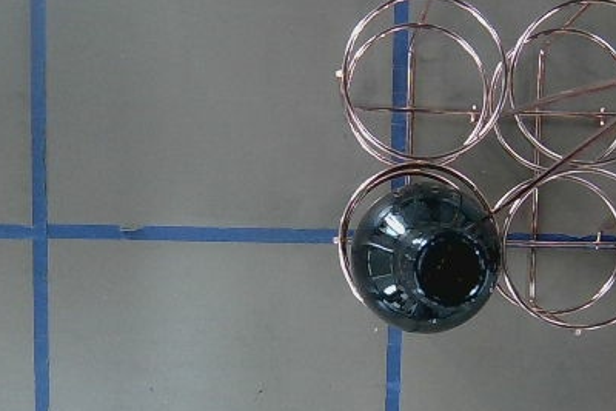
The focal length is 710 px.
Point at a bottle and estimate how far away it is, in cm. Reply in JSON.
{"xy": [425, 243], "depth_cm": 23.7}
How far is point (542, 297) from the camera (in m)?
0.495
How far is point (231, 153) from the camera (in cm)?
48.3
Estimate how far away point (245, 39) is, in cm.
47.6
